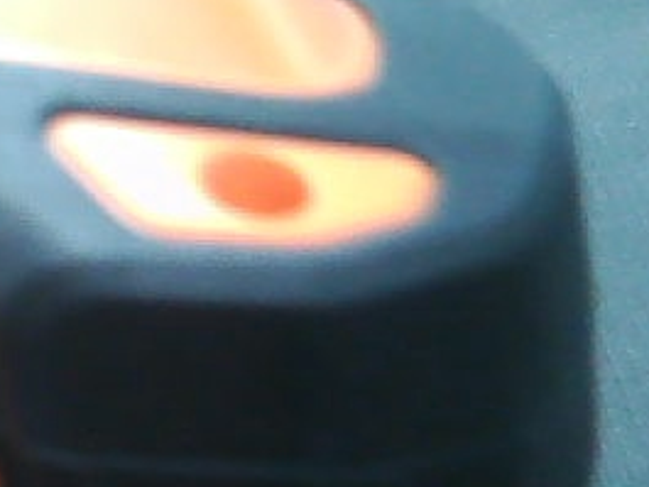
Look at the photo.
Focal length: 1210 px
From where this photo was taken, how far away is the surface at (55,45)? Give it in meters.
0.063 m, roughly.
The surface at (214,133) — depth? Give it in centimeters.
6.1 cm from the camera.
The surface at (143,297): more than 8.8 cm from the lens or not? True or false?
False.
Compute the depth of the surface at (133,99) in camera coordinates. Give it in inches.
The camera is 2.4 in from the surface at (133,99).
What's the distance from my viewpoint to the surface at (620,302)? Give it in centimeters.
Its depth is about 34.5 cm.
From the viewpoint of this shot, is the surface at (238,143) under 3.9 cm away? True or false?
False.
